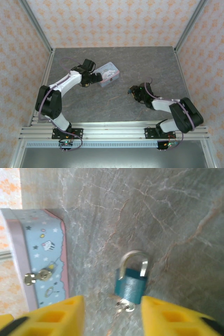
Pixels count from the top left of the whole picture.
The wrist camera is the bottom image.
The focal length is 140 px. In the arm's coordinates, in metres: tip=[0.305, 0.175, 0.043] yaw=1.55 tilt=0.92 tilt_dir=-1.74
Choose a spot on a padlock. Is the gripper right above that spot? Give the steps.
Padlock: at (130, 287)
Going straight down, the gripper lands at: (137, 290)
Error right in the image ~ -0.006 m
Error up in the image ~ 0.001 m
Image right, in the arm's axes = (cos(yaw), sin(yaw)) = (cos(1.55), sin(1.55)) = (0.021, 1.000)
Image up, in the arm's axes = (-sin(yaw), cos(yaw)) = (-1.000, 0.021)
Move = error right * image right + error up * image up = -0.006 * (0.021, 1.000) + 0.001 * (-1.000, 0.021) = (-0.001, -0.006) m
Target = tip + move = (0.305, 0.175) + (-0.001, -0.006) = (0.304, 0.169) m
Length of the move = sqrt((-0.001)**2 + (-0.006)**2) = 0.006 m
Lined up (within 0.02 m)? 0.006 < 0.02, so yes
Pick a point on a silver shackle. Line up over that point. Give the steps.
Silver shackle: at (135, 260)
Going straight down, the gripper lands at: (137, 290)
Error right in the image ~ -0.012 m
Error up in the image ~ 0.019 m
Image right, in the arm's axes = (cos(yaw), sin(yaw)) = (cos(1.55), sin(1.55)) = (0.021, 1.000)
Image up, in the arm's axes = (-sin(yaw), cos(yaw)) = (-1.000, 0.021)
Move = error right * image right + error up * image up = -0.012 * (0.021, 1.000) + 0.019 * (-1.000, 0.021) = (-0.019, -0.012) m
Target = tip + move = (0.305, 0.175) + (-0.019, -0.012) = (0.286, 0.163) m
Length of the move = sqrt((-0.019)**2 + (-0.012)**2) = 0.022 m
Lined up before the move (within 0.02 m)? 0.022 >= 0.02, so no
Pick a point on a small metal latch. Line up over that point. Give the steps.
Small metal latch: at (36, 277)
Going straight down, the gripper lands at: (137, 290)
Error right in the image ~ -0.164 m
Error up in the image ~ -0.046 m (measured in the arm's xy plane; from this camera angle, the point appears above the landing spot)
Image right, in the arm's axes = (cos(yaw), sin(yaw)) = (cos(1.55), sin(1.55)) = (0.021, 1.000)
Image up, in the arm's axes = (-sin(yaw), cos(yaw)) = (-1.000, 0.021)
Move = error right * image right + error up * image up = -0.164 * (0.021, 1.000) + (-0.046) * (-1.000, 0.021) = (0.043, -0.165) m
Target = tip + move = (0.305, 0.175) + (0.043, -0.165) = (0.348, 0.010) m
Length of the move = sqrt(0.043**2 + (-0.165)**2) = 0.171 m
Lined up before the move (within 0.02 m)? 0.171 >= 0.02, so no
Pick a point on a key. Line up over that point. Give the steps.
Key: at (124, 306)
Going straight down, the gripper lands at: (137, 290)
Error right in the image ~ -0.020 m
Error up in the image ~ -0.032 m
Image right, in the arm's axes = (cos(yaw), sin(yaw)) = (cos(1.55), sin(1.55)) = (0.021, 1.000)
Image up, in the arm's axes = (-sin(yaw), cos(yaw)) = (-1.000, 0.021)
Move = error right * image right + error up * image up = -0.020 * (0.021, 1.000) + (-0.032) * (-1.000, 0.021) = (0.032, -0.021) m
Target = tip + move = (0.305, 0.175) + (0.032, -0.021) = (0.337, 0.154) m
Length of the move = sqrt(0.032**2 + (-0.021)**2) = 0.038 m
Lined up before the move (within 0.02 m)? 0.038 >= 0.02, so no
